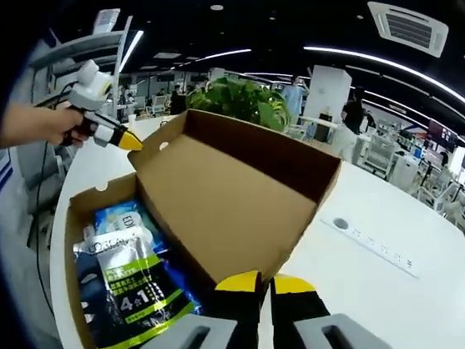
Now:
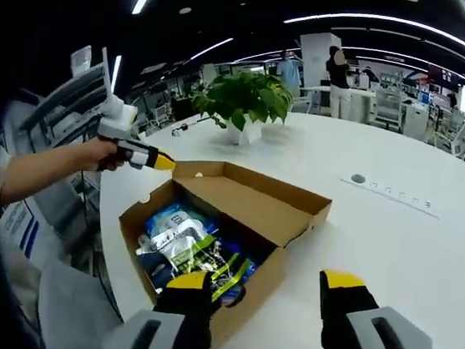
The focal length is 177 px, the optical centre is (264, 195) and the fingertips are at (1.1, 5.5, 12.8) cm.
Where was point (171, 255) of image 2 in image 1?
[107, 265]
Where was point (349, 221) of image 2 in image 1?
[322, 271]
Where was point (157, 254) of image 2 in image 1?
[93, 258]
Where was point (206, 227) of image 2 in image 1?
[155, 243]
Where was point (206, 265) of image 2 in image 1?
[141, 293]
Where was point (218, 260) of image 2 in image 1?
[156, 292]
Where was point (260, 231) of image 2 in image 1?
[206, 268]
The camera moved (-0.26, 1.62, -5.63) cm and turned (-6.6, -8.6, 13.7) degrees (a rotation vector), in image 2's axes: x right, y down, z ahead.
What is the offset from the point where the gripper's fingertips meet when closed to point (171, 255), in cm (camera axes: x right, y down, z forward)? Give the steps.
Match in image 1: (107, 265)
Lens distortion: too large to triangulate
Estimated depth ≈ 22.1 cm
Right of the camera ≈ -13.6 cm
Down from the camera ≈ 8.6 cm
From the fingertips = (right, down, depth) - fingertips = (-13.6, 8.6, 22.1) - (1.1, 5.5, 12.8) = (-14.7, 3.1, 9.3) cm
Would closing now pinch that exact spot? no
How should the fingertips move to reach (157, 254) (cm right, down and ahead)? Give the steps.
Match in image 1: (93, 258)
Lens distortion: too large to triangulate
Estimated depth ≈ 22.0 cm
Right of the camera ≈ -16.2 cm
Down from the camera ≈ 8.8 cm
From the fingertips = (right, down, depth) - fingertips = (-16.2, 8.8, 22.0) - (1.1, 5.5, 12.8) = (-17.3, 3.3, 9.2) cm
Would closing now pinch that exact spot? no
